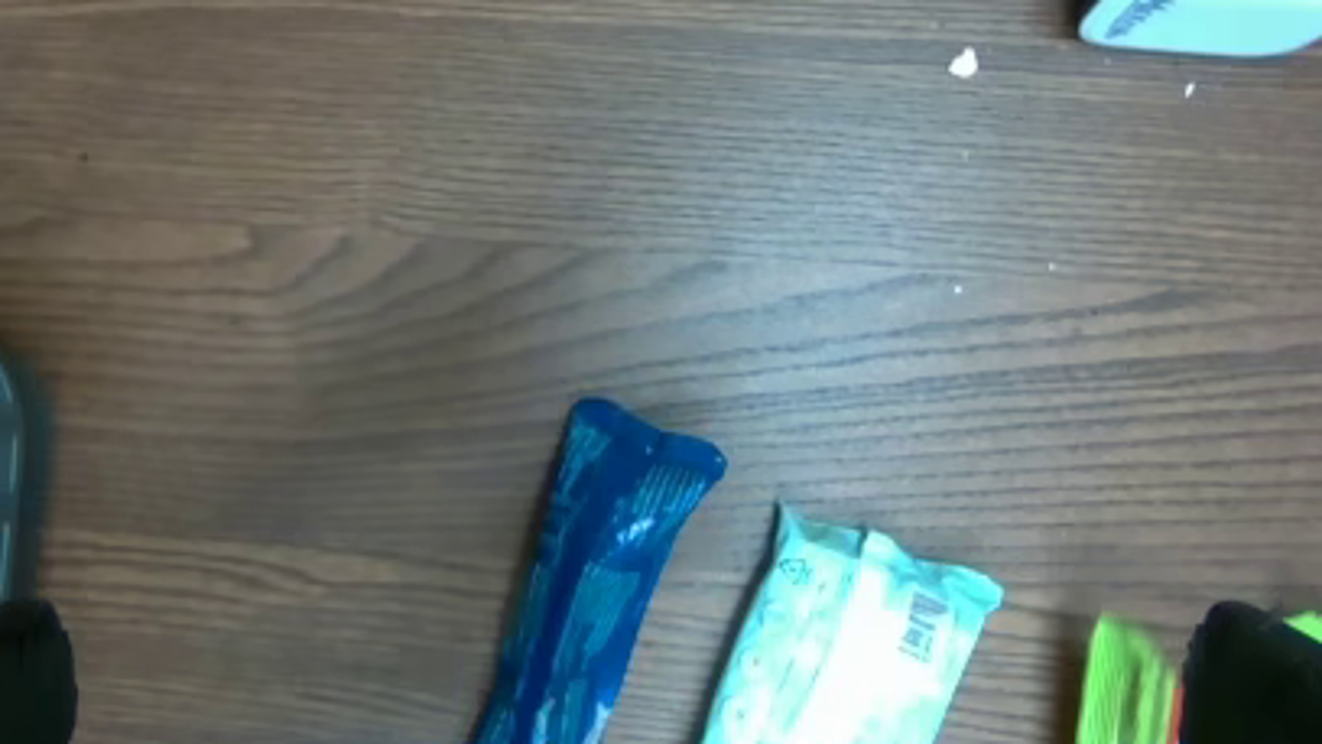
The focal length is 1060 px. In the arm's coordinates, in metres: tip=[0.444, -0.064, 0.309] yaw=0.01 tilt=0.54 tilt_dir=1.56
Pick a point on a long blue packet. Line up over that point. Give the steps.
Long blue packet: pixel (631, 482)
Going straight down, the gripper lands at: (598, 449)
Offset right in the image ≈ 0.013 m
Offset up in the image ≈ -0.010 m
Image right, in the arm's axes = (cos(yaw), sin(yaw)) = (cos(0.01), sin(0.01)) = (1.000, 0.010)
Image up, in the arm's axes = (-sin(yaw), cos(yaw)) = (-0.010, 1.000)
Move = offset right · image right + offset up · image up = 0.013 · (1.000, 0.010) + (-0.010) · (-0.010, 1.000) = (0.013, -0.010) m
Goal = tip + move = (0.444, -0.064) + (0.013, -0.010) = (0.457, -0.074) m
Length of the move = √(0.013² + (-0.010)²) = 0.016 m
Lined up already (within 0.02 m)? 0.016 < 0.02, so yes
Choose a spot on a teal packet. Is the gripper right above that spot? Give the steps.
Teal packet: pixel (862, 625)
Going straight down, the gripper lands at: (598, 449)
Offset right in the image ≈ 0.094 m
Offset up in the image ≈ -0.059 m
Image right, in the arm's axes = (cos(yaw), sin(yaw)) = (cos(0.01), sin(0.01)) = (1.000, 0.010)
Image up, in the arm's axes = (-sin(yaw), cos(yaw)) = (-0.010, 1.000)
Move = offset right · image right + offset up · image up = 0.094 · (1.000, 0.010) + (-0.059) · (-0.010, 1.000) = (0.095, -0.058) m
Goal = tip + move = (0.444, -0.064) + (0.095, -0.058) = (0.539, -0.122) m
Length of the move = √(0.095² + (-0.058)²) = 0.111 m
Lined up (within 0.02 m)? 0.111 ≥ 0.02, so no
